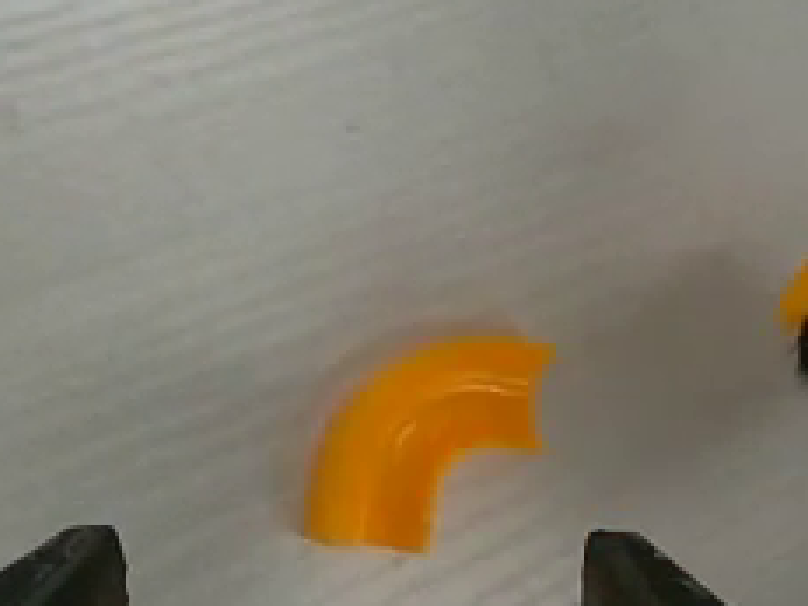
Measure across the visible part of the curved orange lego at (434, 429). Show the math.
True size ~ 4.3 cm
Opposite edges: (313, 537), (534, 343)
Apparent size = sqrt((534 - 313)**2 + (537 - 343)**2) = 294 px
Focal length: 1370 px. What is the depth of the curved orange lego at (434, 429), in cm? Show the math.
Depth = focal length * true size / apparent size = 1370 * 4.3 / 294 = 20.0 cm
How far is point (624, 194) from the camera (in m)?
0.210
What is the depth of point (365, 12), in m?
0.194
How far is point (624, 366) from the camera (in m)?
0.210
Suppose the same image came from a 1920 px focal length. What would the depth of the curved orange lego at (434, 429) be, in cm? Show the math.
Depth = focal length * true size / apparent size = 1920 * 4.3 / 294 = 28.1 cm
